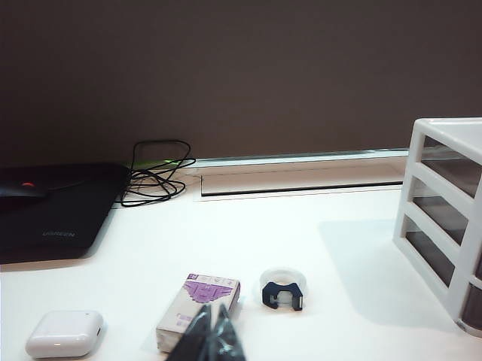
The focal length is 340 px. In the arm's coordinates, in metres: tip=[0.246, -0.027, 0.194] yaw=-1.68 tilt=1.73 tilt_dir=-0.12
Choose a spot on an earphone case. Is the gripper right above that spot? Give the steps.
Earphone case: pixel (65, 332)
Spot straight below the gripper: below the picture
Error right in the picture ≈ -0.144 m
Error up in the picture ≈ 0.145 m
Picture right, in the arm's axes = (cos(yaw), sin(yaw)) = (cos(-1.68), sin(-1.68)) = (-0.109, -0.994)
Picture up, in the arm's axes = (-sin(yaw), cos(yaw)) = (0.994, -0.109)
Move = error right × picture right + error up × picture up = -0.144 × (-0.109, -0.994) + 0.145 × (0.994, -0.109) = (0.160, 0.127) m
Goal = tip + move = (0.246, -0.027) + (0.160, 0.127) = (0.406, 0.100) m
Distance to move = √(0.160² + 0.127²) = 0.204 m
Lined up (within 0.02 m)? 0.204 ≥ 0.02, so no
